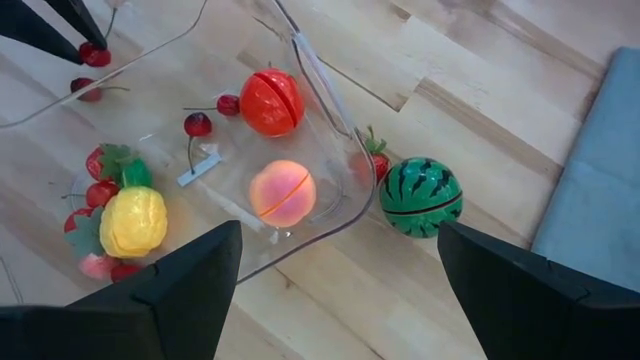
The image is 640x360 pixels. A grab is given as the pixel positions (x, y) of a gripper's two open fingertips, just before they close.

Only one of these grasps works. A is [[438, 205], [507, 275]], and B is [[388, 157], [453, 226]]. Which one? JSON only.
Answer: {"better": "B", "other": "finger_hits_object"}

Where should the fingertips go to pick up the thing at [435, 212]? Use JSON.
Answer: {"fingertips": [[399, 148], [430, 250]]}

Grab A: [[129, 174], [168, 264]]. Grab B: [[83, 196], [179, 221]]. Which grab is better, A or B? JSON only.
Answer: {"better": "B", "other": "slips"}

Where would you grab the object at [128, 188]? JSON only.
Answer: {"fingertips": [[83, 199], [175, 237]]}

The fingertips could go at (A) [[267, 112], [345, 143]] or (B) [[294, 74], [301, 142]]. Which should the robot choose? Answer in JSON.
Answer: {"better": "B", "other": "finger_hits_object"}

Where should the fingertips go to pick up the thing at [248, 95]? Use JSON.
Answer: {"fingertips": [[237, 130], [312, 91]]}

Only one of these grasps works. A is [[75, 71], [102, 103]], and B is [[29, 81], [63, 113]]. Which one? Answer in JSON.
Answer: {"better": "A", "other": "misses"}

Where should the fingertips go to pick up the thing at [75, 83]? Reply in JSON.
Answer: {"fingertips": [[74, 67], [101, 108]]}

